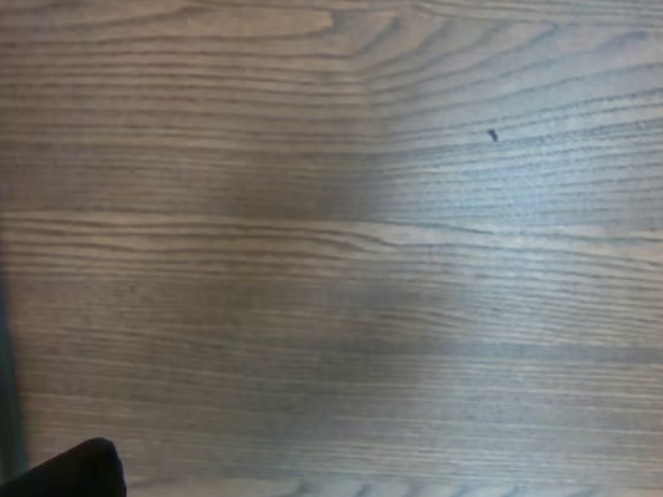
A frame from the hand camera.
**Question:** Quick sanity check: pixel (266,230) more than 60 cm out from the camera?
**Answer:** no

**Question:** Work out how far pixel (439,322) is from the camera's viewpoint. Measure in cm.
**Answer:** 35.0

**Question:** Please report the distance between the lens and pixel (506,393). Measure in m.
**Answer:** 0.346

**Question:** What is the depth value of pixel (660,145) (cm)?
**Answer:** 32.8

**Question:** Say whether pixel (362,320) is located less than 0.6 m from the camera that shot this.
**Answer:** yes

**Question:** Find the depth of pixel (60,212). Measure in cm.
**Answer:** 37.7

